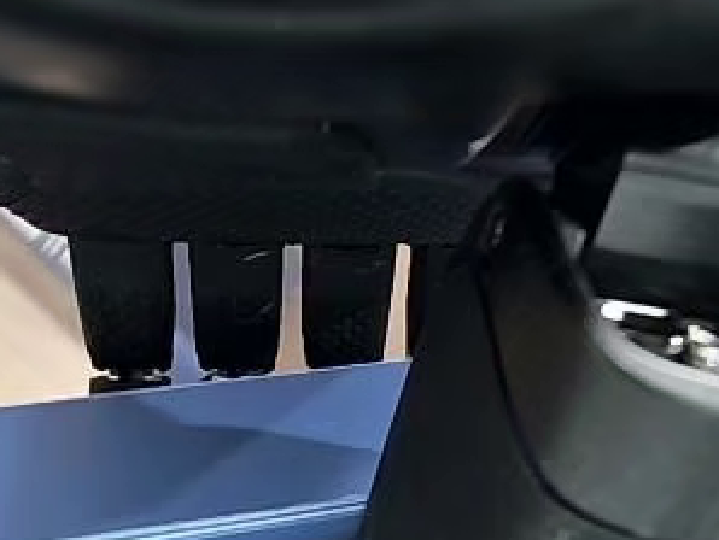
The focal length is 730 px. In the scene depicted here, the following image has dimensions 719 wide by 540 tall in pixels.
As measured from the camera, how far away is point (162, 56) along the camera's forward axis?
52 millimetres

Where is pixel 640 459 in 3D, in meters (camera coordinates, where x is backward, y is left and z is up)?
(-0.053, -0.020, -0.014)

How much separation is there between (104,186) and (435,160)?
0.030 metres

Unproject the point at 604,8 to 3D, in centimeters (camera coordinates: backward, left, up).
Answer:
(-5.1, -1.5, 1.6)

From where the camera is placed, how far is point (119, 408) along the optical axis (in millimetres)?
101

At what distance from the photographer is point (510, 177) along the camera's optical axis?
0.210 ft

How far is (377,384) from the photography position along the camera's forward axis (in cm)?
10.6

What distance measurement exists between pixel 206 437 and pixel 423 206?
1.78 inches

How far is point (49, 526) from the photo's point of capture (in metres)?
0.086

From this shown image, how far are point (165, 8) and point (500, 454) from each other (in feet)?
0.133

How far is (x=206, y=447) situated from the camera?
0.096 metres

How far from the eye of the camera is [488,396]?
0.059 metres

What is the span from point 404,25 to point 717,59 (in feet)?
0.071

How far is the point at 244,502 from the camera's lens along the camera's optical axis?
8.8 cm

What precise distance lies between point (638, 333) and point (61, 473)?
0.241 feet

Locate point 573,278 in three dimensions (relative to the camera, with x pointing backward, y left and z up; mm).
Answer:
(-55, -15, -1)

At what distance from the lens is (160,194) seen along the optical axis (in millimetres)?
71
